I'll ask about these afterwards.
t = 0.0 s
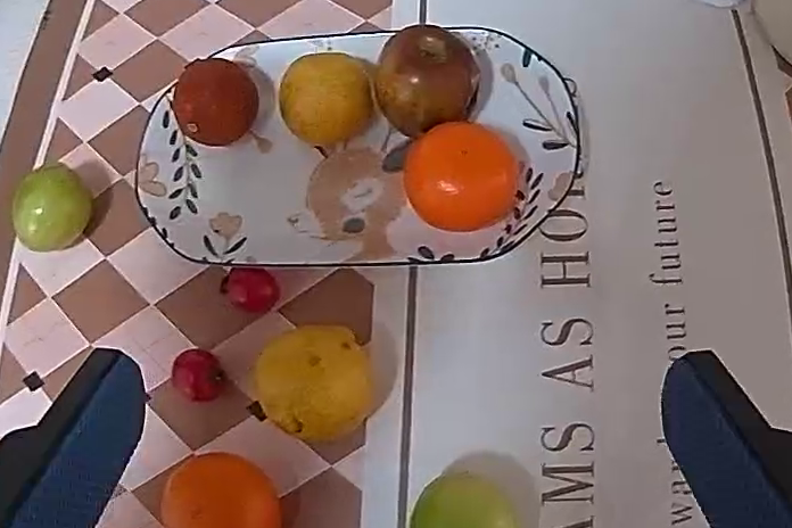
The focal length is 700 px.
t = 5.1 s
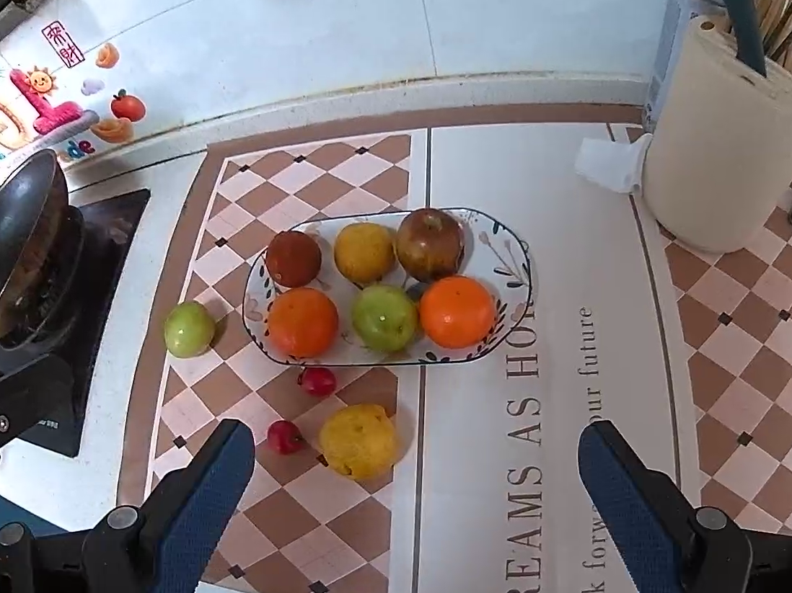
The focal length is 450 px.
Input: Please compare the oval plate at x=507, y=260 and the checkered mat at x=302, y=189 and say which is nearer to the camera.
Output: Measured from the camera, the closer of the oval plate at x=507, y=260 and the checkered mat at x=302, y=189 is the oval plate.
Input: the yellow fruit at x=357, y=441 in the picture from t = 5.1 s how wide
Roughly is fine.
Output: In reality, the yellow fruit at x=357, y=441 in the picture from t = 5.1 s is 61 mm wide.
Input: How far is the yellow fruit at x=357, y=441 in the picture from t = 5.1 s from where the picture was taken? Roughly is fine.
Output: The yellow fruit at x=357, y=441 in the picture from t = 5.1 s appears at a camera distance of 320 mm.
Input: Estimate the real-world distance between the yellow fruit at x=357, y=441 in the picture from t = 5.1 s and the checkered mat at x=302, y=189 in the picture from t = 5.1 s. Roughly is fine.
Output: From the yellow fruit at x=357, y=441 in the picture from t = 5.1 s to the checkered mat at x=302, y=189 in the picture from t = 5.1 s it is 325 mm.
